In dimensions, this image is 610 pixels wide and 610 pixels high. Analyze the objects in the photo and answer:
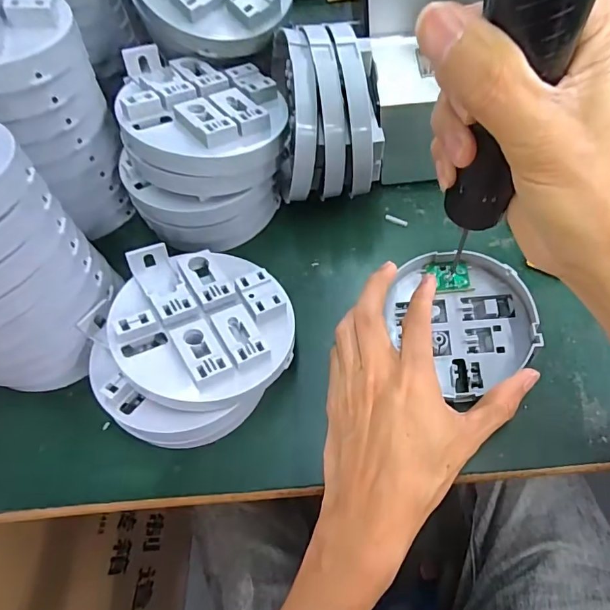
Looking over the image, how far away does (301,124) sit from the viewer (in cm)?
28.9

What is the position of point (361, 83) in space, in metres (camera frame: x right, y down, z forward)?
(0.038, -0.129, 0.280)

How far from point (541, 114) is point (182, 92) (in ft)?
0.771

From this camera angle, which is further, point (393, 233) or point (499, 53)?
point (393, 233)

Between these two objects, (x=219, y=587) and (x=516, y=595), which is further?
(x=219, y=587)

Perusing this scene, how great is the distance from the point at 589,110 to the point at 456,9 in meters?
0.060

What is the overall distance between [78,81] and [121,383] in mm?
180

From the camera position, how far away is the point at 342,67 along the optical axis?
282 mm

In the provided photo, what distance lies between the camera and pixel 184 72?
33.1 cm

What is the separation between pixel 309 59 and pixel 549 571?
0.477 m

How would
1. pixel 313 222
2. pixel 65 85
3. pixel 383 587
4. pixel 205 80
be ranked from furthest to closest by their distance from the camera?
pixel 313 222, pixel 205 80, pixel 65 85, pixel 383 587

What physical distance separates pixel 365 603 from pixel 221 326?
17.3 centimetres

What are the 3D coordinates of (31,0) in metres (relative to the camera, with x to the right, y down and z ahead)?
(-0.135, -0.154, 0.281)

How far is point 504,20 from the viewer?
151 mm

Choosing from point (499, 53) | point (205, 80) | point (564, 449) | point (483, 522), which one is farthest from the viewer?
point (483, 522)

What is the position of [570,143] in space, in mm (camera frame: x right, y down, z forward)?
(98, -58, 156)

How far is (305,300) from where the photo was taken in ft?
1.090

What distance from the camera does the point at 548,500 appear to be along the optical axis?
1.360ft

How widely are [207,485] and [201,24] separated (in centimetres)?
29.7

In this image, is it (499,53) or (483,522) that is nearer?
(499,53)

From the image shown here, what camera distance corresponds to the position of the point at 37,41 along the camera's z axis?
0.280 metres

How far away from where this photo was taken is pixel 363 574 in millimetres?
218

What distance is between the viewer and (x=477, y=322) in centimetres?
28.7
